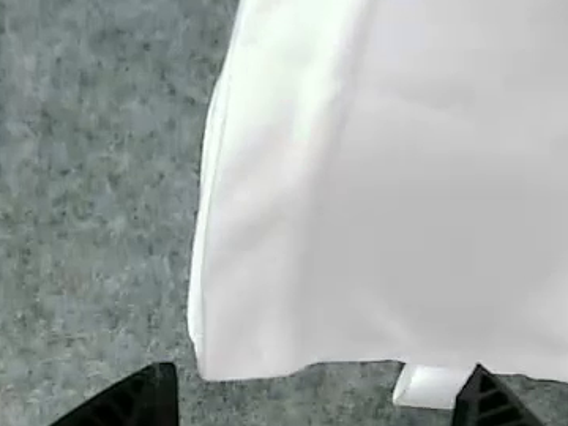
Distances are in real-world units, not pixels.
the spot at 60,234 distance from the spot at 115,295 ... 0.7 inches
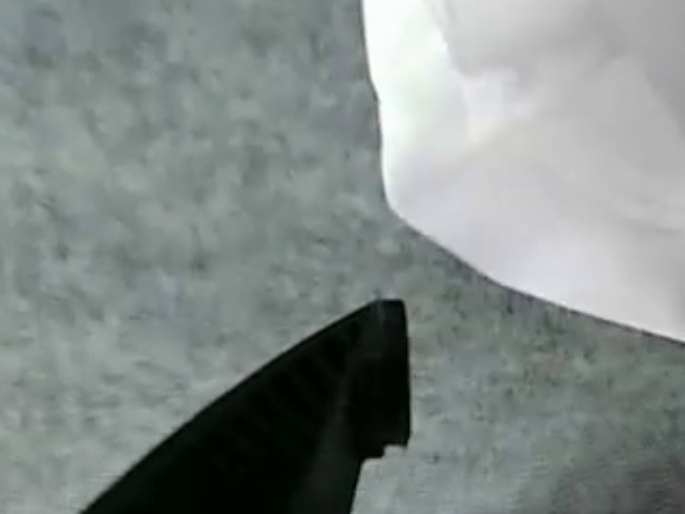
the spot at 214,451 distance from the spot at 20,376 ... 4.3 inches
